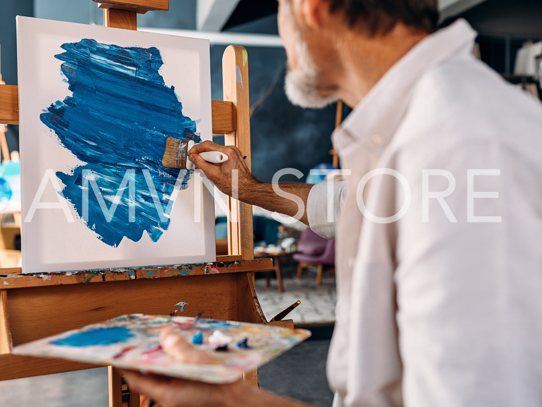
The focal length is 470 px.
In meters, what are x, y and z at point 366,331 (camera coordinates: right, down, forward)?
(0.12, 0.16, 0.59)

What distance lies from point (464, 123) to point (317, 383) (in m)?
2.36

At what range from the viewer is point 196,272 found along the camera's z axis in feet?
3.97

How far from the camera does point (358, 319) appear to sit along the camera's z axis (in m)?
0.59

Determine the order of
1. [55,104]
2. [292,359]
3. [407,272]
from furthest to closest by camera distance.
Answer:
[292,359], [55,104], [407,272]

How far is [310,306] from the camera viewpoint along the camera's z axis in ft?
14.1

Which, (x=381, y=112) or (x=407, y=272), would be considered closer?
(x=407, y=272)

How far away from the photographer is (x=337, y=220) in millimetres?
1235

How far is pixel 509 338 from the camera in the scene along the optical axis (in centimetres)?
49

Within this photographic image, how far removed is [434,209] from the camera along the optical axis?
51 centimetres

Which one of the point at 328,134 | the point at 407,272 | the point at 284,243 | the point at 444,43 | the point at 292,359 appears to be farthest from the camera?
the point at 328,134

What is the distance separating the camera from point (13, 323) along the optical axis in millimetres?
1042

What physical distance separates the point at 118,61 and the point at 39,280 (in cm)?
59

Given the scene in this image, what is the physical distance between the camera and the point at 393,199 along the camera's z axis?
0.59 meters

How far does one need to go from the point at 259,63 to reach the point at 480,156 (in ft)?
19.6

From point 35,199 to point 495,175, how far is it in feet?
3.24

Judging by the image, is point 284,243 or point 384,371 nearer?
point 384,371

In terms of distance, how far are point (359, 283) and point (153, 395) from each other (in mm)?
346

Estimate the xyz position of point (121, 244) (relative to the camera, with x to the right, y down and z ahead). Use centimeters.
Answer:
(-38, 10, 119)

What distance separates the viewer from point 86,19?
4.94 meters

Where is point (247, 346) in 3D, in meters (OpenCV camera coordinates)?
(-0.04, 0.22, 0.73)

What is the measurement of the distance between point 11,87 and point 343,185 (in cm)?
83

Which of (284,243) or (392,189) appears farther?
(284,243)
